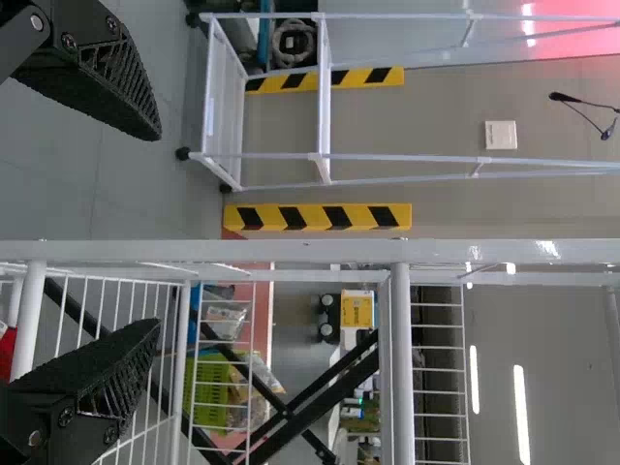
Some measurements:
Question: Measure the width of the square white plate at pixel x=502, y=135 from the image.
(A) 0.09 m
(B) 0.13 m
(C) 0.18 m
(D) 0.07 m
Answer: B

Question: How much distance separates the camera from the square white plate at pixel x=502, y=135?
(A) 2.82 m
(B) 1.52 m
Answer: B

